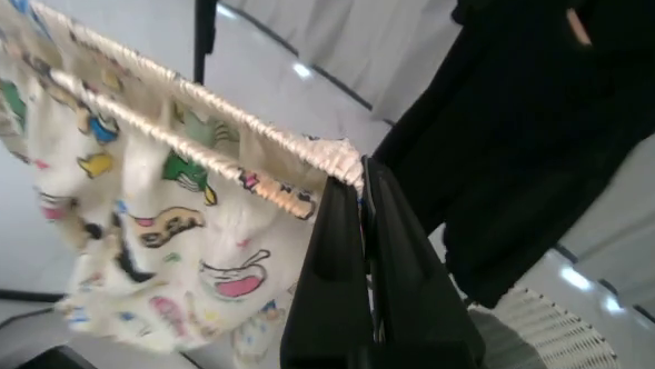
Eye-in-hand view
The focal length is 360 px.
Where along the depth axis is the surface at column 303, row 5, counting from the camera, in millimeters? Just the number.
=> 1437
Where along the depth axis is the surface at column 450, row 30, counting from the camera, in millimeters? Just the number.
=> 1222
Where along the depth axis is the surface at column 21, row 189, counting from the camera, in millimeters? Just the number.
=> 940
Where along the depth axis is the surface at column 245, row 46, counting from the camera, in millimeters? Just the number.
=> 1539
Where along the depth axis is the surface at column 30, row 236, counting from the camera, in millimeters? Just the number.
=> 890
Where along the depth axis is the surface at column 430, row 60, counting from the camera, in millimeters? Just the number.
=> 1314
